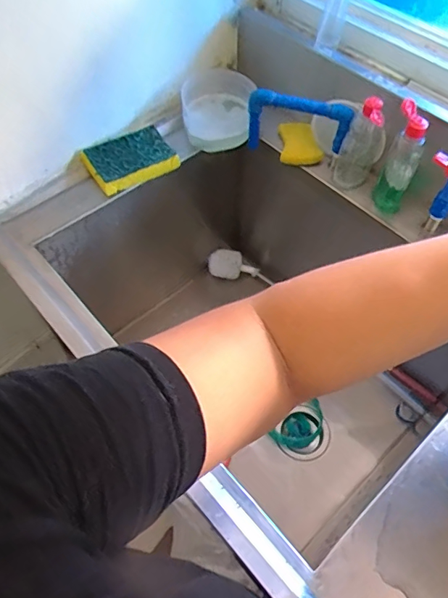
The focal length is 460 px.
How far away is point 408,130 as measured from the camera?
2.233 feet

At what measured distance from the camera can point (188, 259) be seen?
41.43 inches

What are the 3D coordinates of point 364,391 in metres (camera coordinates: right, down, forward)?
(0.306, 0.201, 1.000)

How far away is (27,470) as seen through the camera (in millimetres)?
185

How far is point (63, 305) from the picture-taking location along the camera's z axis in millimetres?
802

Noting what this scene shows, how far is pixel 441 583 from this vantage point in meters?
0.49

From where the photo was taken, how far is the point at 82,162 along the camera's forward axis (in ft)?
2.53

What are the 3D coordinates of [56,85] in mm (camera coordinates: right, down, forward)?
(-232, -295, 638)

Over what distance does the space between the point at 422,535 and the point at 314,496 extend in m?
0.41

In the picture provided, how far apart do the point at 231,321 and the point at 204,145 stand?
0.62 metres

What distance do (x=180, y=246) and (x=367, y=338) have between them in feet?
2.44

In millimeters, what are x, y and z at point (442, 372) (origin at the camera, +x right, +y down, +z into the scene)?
(454, 153, 956)

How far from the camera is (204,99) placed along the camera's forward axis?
882 mm

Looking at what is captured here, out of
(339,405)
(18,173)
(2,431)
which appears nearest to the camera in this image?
(2,431)

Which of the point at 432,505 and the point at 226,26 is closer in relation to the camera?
the point at 432,505

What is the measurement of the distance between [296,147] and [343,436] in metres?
0.58

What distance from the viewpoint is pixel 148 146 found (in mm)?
823

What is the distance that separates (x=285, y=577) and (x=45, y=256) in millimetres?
561

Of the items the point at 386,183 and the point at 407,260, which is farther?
the point at 386,183

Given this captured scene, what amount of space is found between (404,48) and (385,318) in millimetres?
681

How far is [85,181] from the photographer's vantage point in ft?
2.60

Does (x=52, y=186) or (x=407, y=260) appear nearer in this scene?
(x=407, y=260)

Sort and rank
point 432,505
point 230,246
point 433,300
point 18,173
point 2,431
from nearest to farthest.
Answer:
1. point 2,431
2. point 433,300
3. point 432,505
4. point 18,173
5. point 230,246
